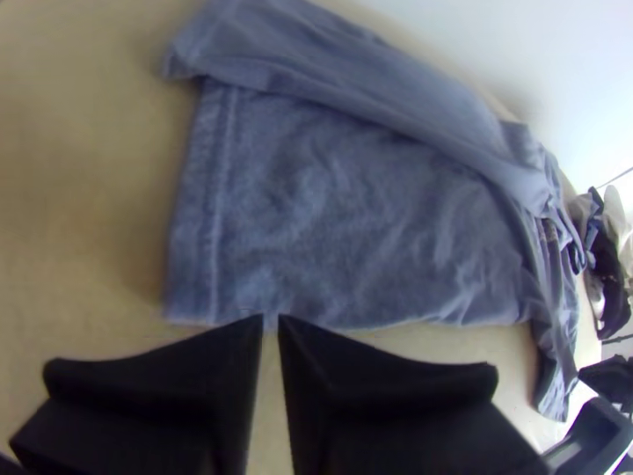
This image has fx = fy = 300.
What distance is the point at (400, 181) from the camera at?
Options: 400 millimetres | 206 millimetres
206 millimetres
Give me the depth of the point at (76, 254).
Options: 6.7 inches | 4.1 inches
4.1 inches
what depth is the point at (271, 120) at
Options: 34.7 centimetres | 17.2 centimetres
17.2 centimetres
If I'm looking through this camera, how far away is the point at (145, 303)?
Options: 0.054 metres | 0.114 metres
0.114 metres
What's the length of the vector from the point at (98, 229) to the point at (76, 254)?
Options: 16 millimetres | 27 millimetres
16 millimetres
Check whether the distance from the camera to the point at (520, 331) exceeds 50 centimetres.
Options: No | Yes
No
